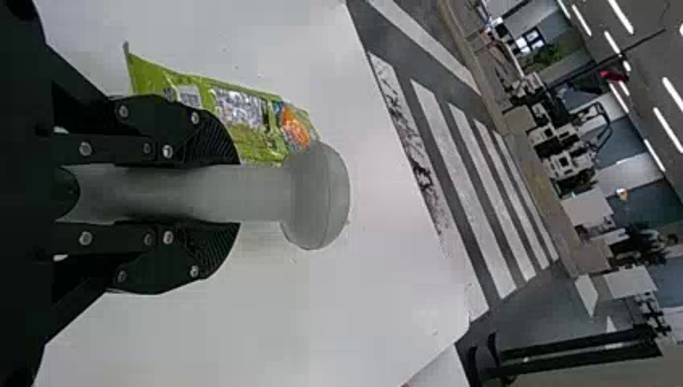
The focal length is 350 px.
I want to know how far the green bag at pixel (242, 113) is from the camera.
0.34 metres
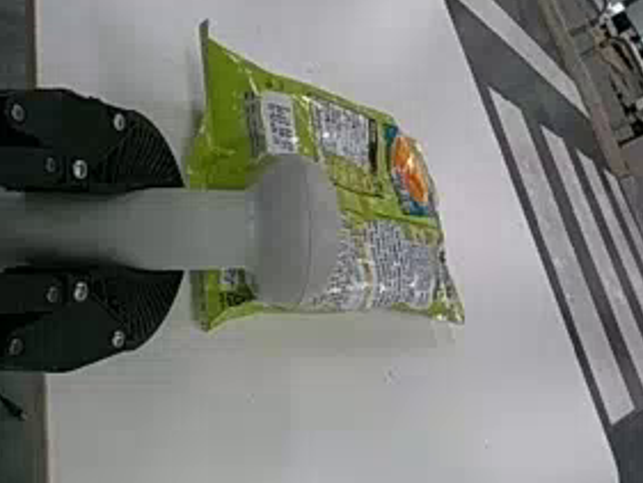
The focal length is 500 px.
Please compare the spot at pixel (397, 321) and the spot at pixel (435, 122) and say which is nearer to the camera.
the spot at pixel (397, 321)
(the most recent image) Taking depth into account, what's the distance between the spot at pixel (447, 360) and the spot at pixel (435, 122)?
0.29 metres
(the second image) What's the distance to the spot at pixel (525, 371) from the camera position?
0.49 metres
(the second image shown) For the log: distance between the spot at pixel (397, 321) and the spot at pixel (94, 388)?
0.22 metres
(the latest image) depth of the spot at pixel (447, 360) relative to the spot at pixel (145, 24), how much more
0.09 metres
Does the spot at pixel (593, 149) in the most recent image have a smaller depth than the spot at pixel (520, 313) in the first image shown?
no
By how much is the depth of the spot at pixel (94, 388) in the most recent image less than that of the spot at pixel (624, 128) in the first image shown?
11.01 metres
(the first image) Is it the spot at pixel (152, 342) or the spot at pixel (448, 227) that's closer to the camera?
the spot at pixel (152, 342)
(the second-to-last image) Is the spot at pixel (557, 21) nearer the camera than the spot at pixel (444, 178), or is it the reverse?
the spot at pixel (444, 178)
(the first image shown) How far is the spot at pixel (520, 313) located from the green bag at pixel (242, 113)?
3.43 metres
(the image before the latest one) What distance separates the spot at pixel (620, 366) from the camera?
2.03 metres
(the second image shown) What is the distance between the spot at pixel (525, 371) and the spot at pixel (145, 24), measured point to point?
0.45 metres
